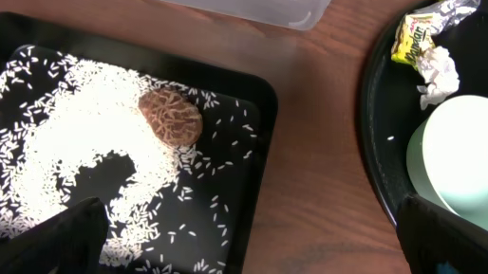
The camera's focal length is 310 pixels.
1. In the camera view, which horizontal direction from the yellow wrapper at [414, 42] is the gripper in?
left
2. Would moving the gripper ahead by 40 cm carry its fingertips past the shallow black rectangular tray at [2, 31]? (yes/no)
yes
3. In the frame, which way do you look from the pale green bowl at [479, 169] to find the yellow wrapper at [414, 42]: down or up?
up
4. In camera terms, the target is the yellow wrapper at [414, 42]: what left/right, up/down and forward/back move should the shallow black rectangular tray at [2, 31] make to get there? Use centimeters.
40.0 right; 0.1 down; 4.3 forward
